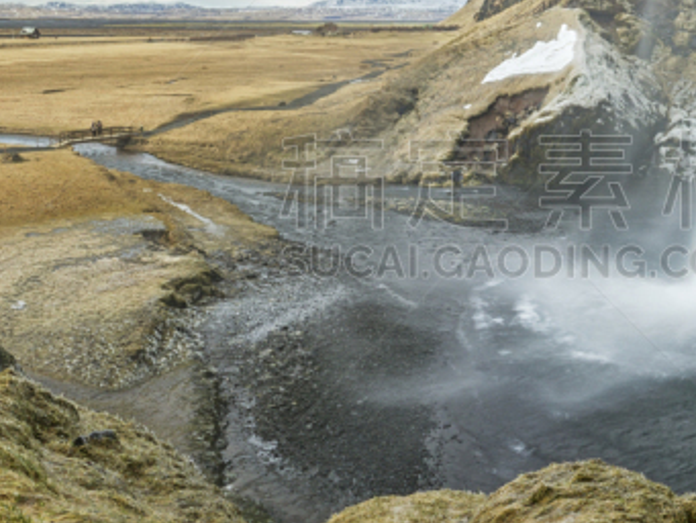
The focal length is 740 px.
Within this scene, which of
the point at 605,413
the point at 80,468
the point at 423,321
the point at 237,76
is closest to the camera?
the point at 80,468

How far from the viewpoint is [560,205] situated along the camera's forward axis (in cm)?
3125

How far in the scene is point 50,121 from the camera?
52172 mm

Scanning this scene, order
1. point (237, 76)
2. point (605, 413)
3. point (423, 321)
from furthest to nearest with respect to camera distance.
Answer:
point (237, 76) → point (423, 321) → point (605, 413)

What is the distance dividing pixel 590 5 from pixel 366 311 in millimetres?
27918

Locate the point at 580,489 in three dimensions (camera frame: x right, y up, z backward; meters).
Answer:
(2.90, -2.83, -8.97)

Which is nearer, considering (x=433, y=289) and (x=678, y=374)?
(x=678, y=374)

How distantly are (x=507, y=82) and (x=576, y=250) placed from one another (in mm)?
14444

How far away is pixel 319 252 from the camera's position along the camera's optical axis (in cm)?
2689

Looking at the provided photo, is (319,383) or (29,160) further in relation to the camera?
(29,160)

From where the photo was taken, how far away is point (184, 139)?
4461 centimetres

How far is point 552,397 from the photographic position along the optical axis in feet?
54.1

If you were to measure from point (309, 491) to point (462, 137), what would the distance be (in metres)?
25.7

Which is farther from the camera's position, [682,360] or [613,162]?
[613,162]

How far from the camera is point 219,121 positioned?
157 feet

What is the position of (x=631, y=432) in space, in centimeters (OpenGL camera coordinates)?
(586, -354, -1465)

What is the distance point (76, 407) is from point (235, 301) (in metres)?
9.82

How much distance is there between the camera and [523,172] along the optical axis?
111 feet

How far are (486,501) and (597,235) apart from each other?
19044 millimetres

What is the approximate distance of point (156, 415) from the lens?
16.7 meters

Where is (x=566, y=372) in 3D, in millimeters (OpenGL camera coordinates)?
(5300, -2702, -17408)

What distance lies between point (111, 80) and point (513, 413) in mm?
64208

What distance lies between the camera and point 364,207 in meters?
32.9
